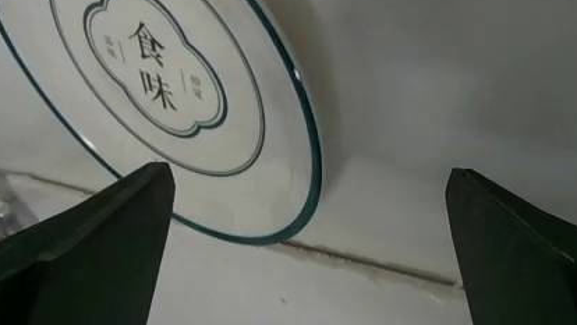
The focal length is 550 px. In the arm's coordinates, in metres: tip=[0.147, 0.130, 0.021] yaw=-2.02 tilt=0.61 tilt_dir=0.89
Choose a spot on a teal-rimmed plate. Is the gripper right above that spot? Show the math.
Teal-rimmed plate: pixel (144, 38)
Spot straight below the gripper: (378, 95)
Gap right in the image ≈ -0.109 m
Gap up in the image ≈ -0.019 m, ignoring height (the point only appears above the landing spot because of the viewpoint)
Image right, in the arm's axes = (cos(yaw), sin(yaw)) = (cos(-2.02), sin(-2.02)) = (-0.434, -0.901)
Image up, in the arm's axes = (-sin(yaw), cos(yaw)) = (0.901, -0.434)
Move = gap right · image right + gap up · image up = -0.109 · (-0.434, -0.901) + (-0.019) · (0.901, -0.434) = (0.030, 0.106) m
New position = tip + move = (0.147, 0.130) + (0.030, 0.106) = (0.177, 0.236) m
Distance to move = √(0.030² + 0.106²) = 0.110 m
Lined up (within 0.02 m)? 0.110 ≥ 0.02, so no
